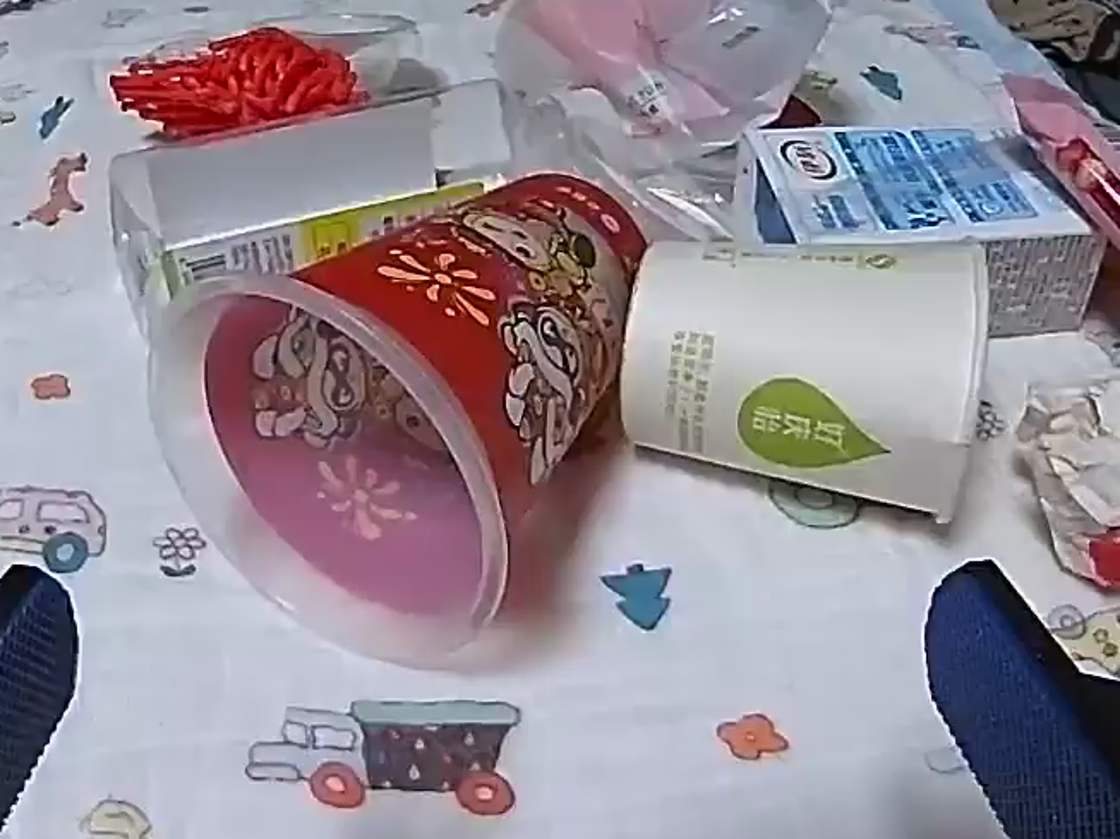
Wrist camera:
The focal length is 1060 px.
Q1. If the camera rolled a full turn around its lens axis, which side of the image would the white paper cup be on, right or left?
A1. Right

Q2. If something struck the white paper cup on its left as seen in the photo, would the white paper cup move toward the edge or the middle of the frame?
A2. The edge

